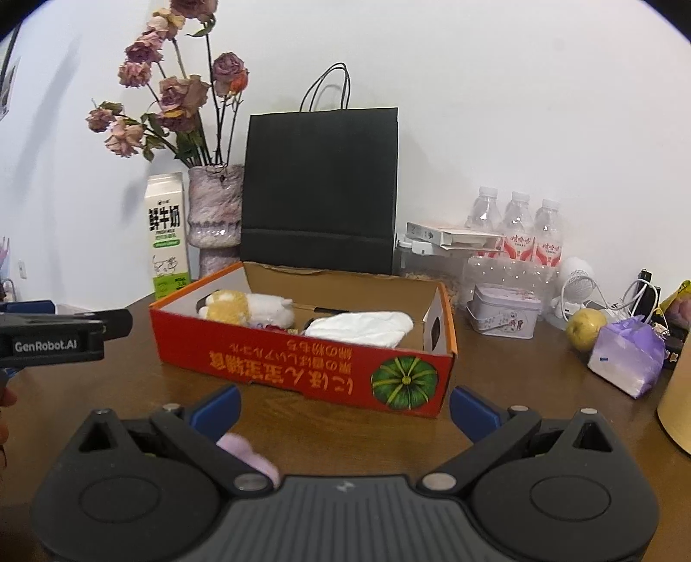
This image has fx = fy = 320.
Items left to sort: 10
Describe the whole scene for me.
A brown table stands against a white wall, with a shallow red cardboard box in the middle holding a yellow and white soft-looking item and a folded white item. Behind it are a carton, a vase of faded pink flowers and a black paper bag, while clear bottles, a small tin, a yellowish fruit and a purple and white packet are on the right. Dark gripper parts with blue pads fill the front, and another gripper marked GenRobot.AI reaches in from the left.
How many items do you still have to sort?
I still have 10 items to sort.
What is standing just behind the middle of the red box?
A black paper bag with handles.
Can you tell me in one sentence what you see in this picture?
A dark gripper is in front of a brown table that holds a red open box, a vase of flowers, a black paper bag, bottles and other small items.
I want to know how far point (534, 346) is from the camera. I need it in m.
0.436 m
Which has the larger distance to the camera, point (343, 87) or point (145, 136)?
Point (343, 87)
